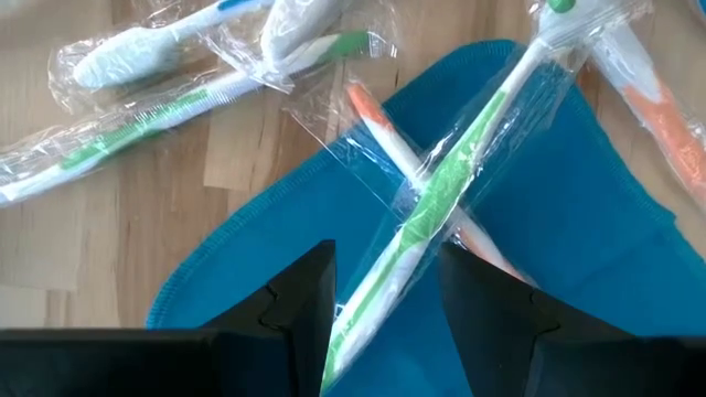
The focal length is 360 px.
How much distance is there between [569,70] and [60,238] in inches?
7.69

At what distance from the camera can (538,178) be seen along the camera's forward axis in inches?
5.33

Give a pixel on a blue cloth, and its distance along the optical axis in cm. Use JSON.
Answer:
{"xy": [553, 221], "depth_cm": 13.7}

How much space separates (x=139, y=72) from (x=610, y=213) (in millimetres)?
179

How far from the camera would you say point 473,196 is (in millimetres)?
134

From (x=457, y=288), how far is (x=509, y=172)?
0.066m

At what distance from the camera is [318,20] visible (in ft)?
0.339

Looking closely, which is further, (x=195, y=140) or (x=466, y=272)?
(x=195, y=140)

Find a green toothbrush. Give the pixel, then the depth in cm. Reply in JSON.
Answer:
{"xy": [442, 199], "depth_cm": 11.8}

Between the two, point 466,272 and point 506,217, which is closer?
point 466,272

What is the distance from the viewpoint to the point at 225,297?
5.35 inches

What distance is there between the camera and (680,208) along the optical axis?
13.6cm

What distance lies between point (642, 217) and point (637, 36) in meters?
0.069

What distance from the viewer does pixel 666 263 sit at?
0.139 meters

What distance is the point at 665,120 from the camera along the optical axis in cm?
12.8

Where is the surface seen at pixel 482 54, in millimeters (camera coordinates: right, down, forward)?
(47, -55, 132)

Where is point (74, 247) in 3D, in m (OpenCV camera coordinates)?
(-0.107, 0.018, 0.134)

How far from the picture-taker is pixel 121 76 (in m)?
0.119
